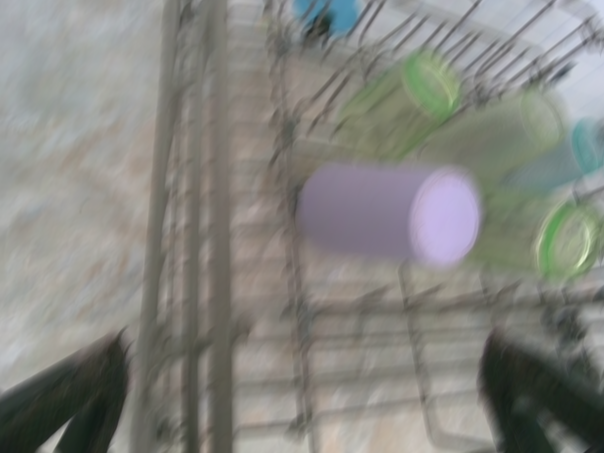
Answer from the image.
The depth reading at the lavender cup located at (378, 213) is 238mm.
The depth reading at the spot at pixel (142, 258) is 299mm.
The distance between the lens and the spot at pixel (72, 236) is 285mm.
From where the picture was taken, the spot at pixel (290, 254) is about 323mm away.
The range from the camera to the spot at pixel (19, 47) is 326mm.
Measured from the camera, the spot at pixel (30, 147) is 297mm away.
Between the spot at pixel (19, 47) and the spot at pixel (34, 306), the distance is 234mm.
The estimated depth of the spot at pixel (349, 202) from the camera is 263mm.
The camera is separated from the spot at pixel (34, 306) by 258mm.
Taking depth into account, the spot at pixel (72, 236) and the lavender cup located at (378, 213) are 233mm apart.
